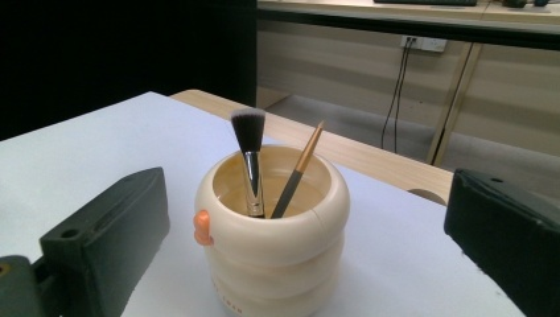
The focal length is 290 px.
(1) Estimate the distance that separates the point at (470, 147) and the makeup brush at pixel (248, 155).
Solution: 1413 millimeters
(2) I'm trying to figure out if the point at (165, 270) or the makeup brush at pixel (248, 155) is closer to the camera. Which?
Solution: the makeup brush at pixel (248, 155)
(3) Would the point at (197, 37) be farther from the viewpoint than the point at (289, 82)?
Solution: no
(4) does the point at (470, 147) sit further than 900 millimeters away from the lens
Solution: yes
